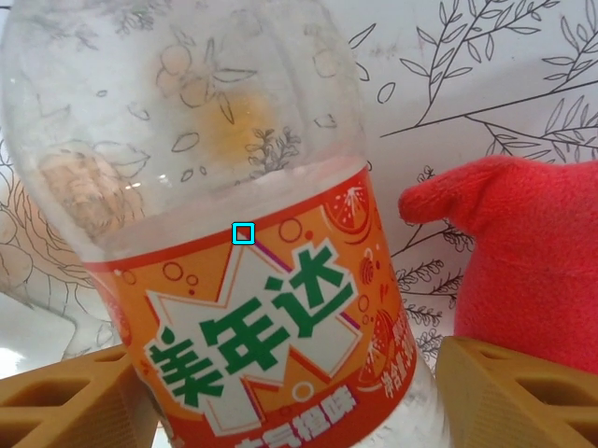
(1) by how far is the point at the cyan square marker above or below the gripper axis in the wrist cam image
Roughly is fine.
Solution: up by 4 cm
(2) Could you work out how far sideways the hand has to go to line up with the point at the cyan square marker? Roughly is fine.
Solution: left by 1 cm
